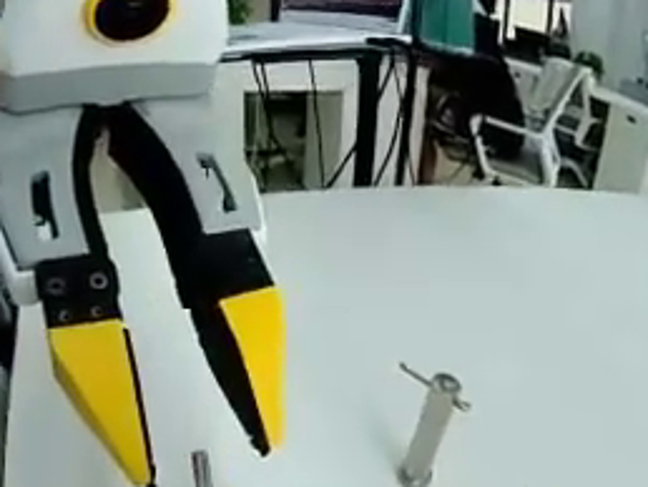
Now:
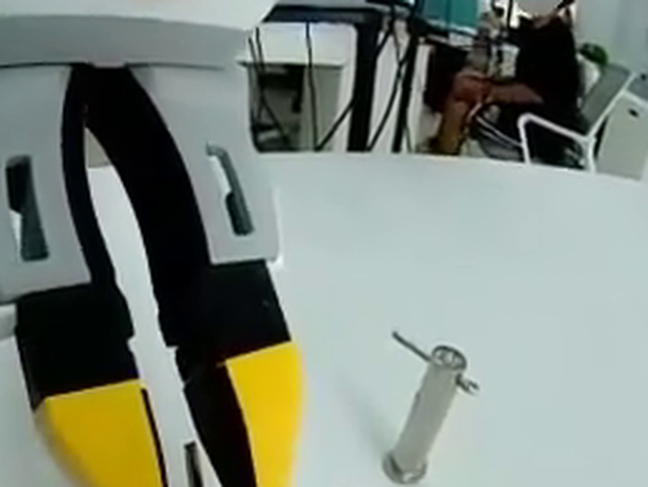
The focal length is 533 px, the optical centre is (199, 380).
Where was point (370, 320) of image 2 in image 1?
[379, 349]
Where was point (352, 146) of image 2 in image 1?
[358, 182]
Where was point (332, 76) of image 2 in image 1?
[334, 103]
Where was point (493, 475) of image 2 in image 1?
[490, 479]
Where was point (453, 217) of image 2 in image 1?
[452, 246]
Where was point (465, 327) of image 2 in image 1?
[464, 351]
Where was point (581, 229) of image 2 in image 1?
[574, 249]
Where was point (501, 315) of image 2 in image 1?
[496, 337]
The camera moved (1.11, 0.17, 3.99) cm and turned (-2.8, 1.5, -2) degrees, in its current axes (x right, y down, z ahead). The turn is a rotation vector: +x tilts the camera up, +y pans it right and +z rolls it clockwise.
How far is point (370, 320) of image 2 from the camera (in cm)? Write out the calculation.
Same point in image 1: (379, 349)
Lens distortion: too large to triangulate
Depth by eye ≈ 29.1 cm
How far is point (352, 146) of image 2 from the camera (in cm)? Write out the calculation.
Same point in image 1: (358, 182)
Lens distortion: too large to triangulate
Depth by eye ≈ 77.9 cm
